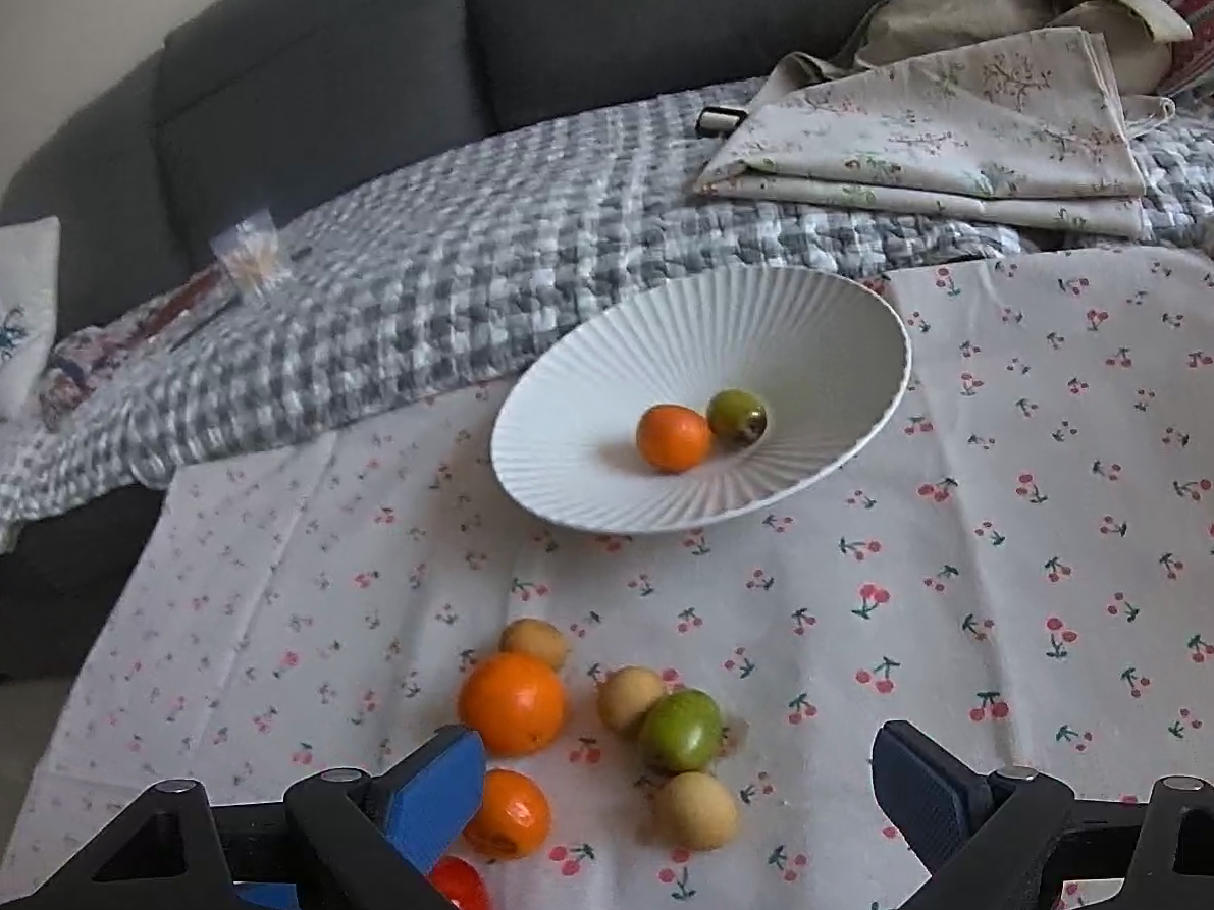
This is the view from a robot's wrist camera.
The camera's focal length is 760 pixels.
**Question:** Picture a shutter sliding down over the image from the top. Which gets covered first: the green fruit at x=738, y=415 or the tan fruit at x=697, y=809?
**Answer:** the green fruit

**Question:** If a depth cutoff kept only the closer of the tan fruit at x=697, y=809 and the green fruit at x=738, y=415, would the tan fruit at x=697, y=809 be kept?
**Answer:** yes

